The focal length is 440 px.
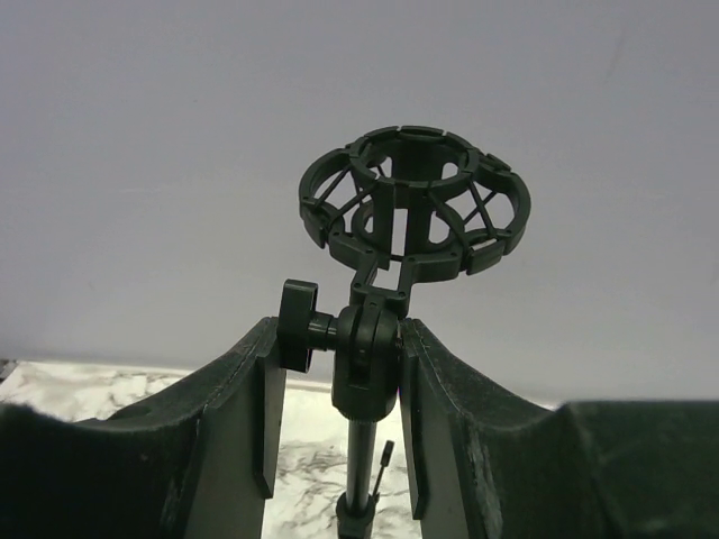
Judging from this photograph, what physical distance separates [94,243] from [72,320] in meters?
0.145

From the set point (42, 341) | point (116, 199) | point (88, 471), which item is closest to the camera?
point (88, 471)

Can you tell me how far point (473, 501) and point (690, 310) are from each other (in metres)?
0.368

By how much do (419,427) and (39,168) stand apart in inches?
15.08

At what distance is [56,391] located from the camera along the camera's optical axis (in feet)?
1.657

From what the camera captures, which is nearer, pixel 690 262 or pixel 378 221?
pixel 378 221

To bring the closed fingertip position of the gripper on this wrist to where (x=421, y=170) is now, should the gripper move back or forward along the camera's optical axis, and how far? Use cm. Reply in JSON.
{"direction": "forward", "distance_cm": 3.4}

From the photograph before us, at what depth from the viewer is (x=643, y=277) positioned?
12.90 inches

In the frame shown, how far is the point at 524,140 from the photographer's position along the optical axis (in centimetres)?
27.4

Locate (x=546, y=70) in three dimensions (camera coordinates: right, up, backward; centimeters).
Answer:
(10.3, 11.3, -24.5)

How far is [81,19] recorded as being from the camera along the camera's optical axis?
26.6cm

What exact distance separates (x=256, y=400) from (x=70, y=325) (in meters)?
0.494

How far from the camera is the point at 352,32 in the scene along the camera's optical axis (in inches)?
9.75

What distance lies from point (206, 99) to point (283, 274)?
0.513ft

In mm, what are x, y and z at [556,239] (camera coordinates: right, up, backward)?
(141, 23, -318)

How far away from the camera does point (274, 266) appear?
0.383 meters

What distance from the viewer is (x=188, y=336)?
1.553 ft

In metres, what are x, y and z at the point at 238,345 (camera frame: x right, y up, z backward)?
(-0.033, -0.020, -0.119)

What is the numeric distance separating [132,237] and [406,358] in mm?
346

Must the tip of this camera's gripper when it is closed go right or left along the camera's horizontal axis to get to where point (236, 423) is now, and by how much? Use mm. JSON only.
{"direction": "left", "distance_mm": 20}

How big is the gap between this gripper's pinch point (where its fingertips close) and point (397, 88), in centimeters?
17.7

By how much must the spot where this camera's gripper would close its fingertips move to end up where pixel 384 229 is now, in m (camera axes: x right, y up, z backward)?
(0.014, 0.034, -0.004)

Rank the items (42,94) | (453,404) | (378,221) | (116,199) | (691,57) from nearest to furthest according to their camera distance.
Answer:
(453,404) < (378,221) < (691,57) < (42,94) < (116,199)

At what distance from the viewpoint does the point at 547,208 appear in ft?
0.993

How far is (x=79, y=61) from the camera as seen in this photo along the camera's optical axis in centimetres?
28.5

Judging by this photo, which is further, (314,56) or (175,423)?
(314,56)

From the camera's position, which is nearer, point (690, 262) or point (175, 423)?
point (175, 423)
